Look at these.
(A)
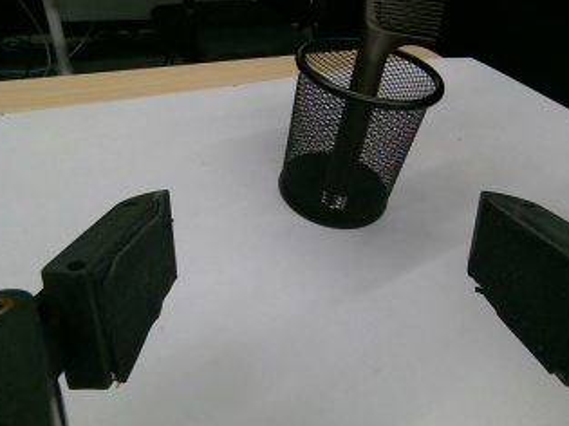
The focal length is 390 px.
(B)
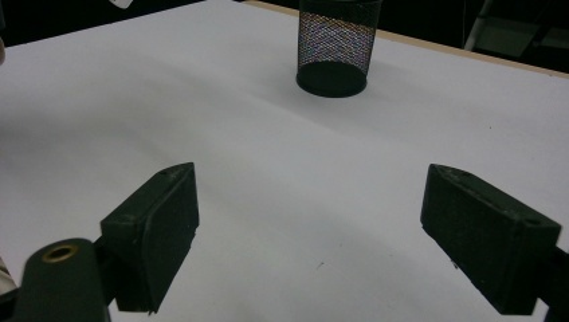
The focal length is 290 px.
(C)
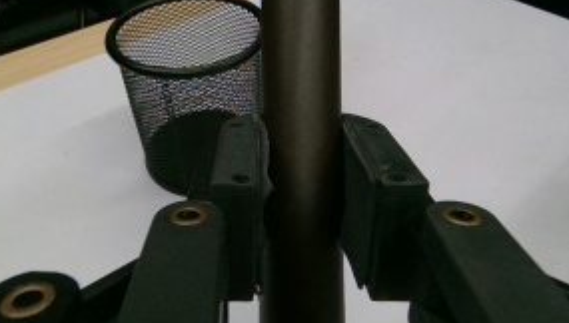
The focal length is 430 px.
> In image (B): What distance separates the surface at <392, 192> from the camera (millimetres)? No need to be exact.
219
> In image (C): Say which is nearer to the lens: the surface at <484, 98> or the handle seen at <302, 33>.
handle seen at <302, 33>
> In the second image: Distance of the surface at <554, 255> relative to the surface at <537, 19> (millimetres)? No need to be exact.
1867
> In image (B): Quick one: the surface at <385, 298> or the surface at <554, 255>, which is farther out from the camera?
surface at <385, 298>
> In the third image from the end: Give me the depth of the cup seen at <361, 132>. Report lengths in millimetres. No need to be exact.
219
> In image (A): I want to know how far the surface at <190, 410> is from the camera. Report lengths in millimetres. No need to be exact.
173
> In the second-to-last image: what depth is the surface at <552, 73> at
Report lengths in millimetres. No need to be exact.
390
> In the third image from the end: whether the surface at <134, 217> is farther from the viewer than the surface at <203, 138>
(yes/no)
No.
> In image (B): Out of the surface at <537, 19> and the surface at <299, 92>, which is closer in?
surface at <299, 92>
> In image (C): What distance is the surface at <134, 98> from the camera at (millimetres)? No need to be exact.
237
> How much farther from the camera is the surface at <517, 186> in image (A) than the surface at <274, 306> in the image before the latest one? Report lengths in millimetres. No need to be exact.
183
